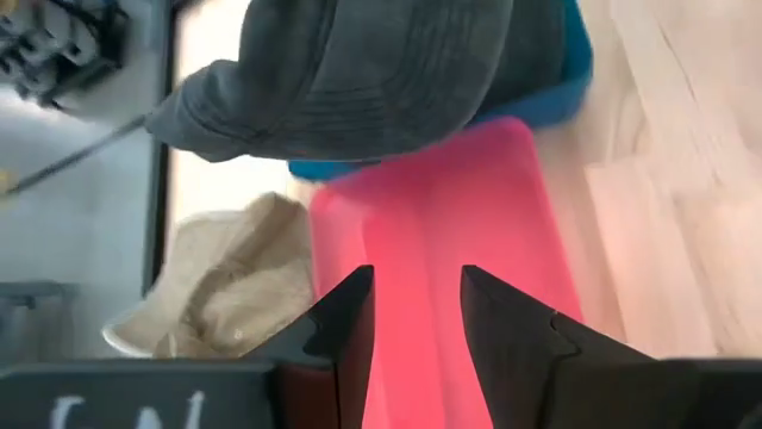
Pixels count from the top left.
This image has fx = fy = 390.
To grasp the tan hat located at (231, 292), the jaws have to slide left.
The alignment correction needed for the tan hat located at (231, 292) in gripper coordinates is 161 millimeters left and 143 millimeters down.
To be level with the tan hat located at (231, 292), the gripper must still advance 234 millimeters.
